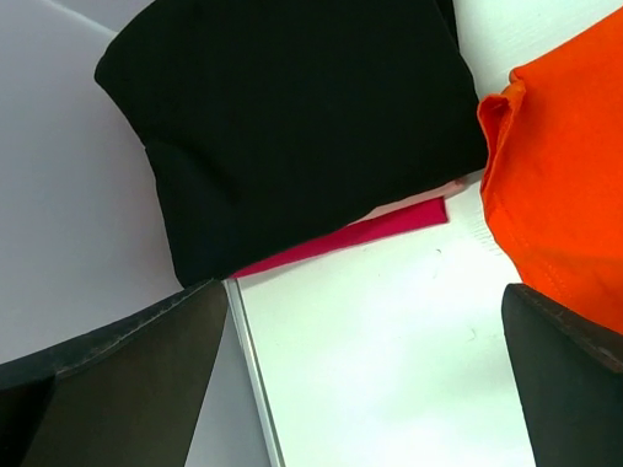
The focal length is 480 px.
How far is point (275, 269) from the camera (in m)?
0.425
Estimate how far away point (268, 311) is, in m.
0.427
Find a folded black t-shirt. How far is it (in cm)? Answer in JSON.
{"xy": [288, 94], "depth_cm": 34.0}
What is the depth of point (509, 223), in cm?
32.8
